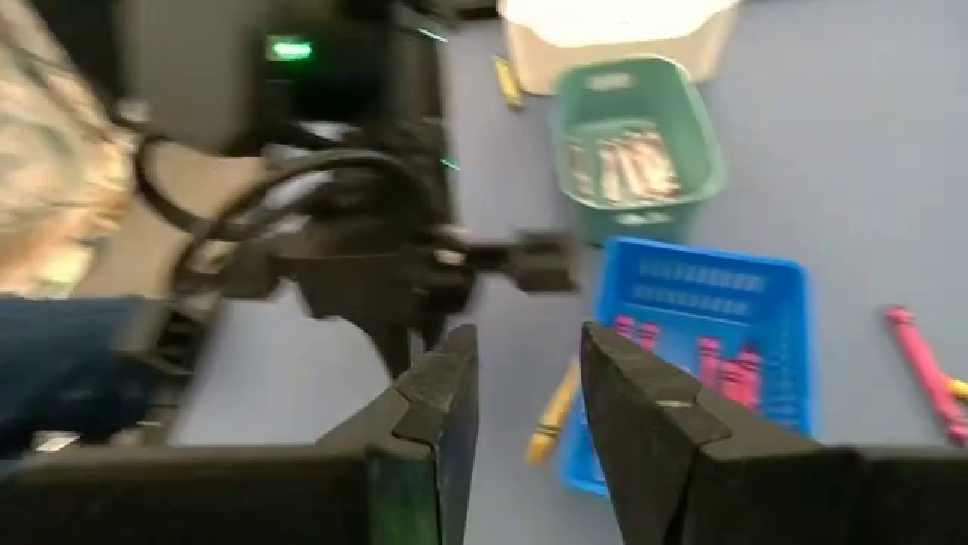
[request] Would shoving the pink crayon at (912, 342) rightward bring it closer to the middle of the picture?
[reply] no
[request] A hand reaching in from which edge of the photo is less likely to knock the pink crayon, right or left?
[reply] left
